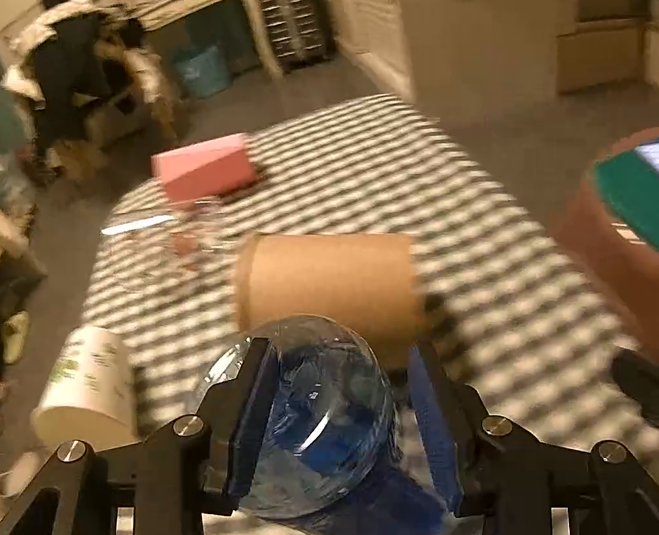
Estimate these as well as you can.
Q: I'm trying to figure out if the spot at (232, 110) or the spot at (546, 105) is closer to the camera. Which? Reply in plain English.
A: The closer one is the spot at (546, 105).
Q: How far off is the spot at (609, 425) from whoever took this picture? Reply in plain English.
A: Close to 16.1 cm.
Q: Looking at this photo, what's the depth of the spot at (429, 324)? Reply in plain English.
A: It's about 24.1 cm away.
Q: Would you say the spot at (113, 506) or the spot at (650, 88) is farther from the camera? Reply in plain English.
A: The spot at (650, 88) sits farther back.
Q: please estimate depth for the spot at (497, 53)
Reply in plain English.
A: It's about 114.4 cm away.
